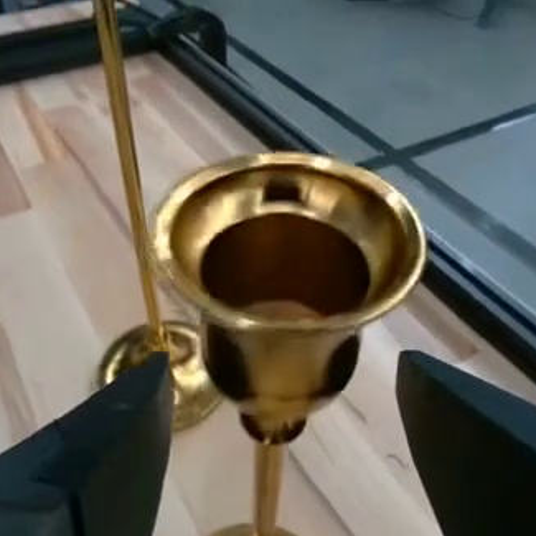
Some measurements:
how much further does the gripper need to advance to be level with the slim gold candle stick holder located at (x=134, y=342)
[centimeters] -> 16.6 cm
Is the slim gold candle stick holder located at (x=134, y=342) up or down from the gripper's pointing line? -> down
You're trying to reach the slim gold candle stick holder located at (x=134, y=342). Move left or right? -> left
